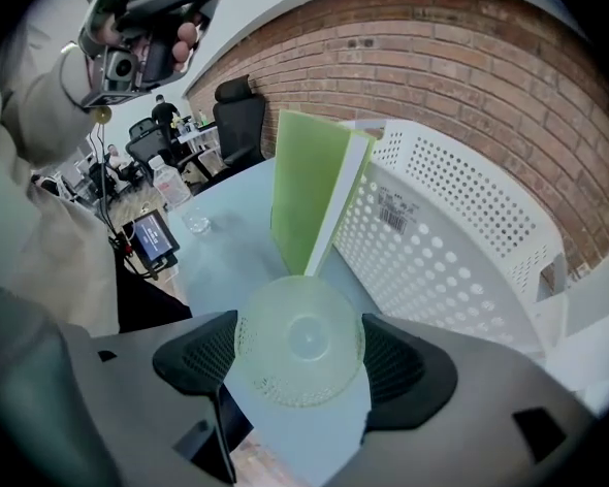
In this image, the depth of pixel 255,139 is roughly 957 millimeters.
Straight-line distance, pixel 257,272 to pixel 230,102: 1232 millimeters.
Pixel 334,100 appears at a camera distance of 522 millimeters.
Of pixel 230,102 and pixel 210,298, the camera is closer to pixel 210,298.
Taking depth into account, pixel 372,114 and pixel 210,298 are 796 millimeters apart.
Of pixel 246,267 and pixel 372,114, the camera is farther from pixel 372,114.
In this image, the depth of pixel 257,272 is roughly 322 millimeters.
